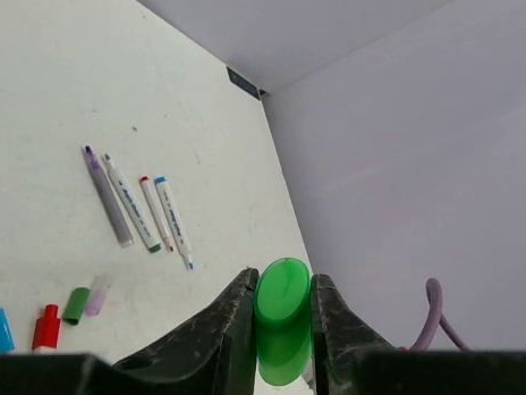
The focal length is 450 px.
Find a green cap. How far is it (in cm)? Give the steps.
Pixel: (73, 313)
Endpoints: (68, 323), (83, 287)
Size in the image = sqrt((83 - 68)**2 + (323 - 287)**2) = 39 px
Real size ~ 3.2 cm
Distance = focal length * real size / size in the image = 450 * 3.2 / 39 = 36.9 cm
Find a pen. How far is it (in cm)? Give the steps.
Pixel: (98, 174)
Endpoints: (86, 146), (128, 245)
Size in the image = sqrt((128 - 86)**2 + (245 - 146)**2) = 108 px
Real size ~ 10.5 cm
Distance = focal length * real size / size in the image = 450 * 10.5 / 108 = 43.8 cm
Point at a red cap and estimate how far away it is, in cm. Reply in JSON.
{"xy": [50, 324], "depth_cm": 33.3}
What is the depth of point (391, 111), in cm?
85.5
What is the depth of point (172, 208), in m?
0.51
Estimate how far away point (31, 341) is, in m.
0.33
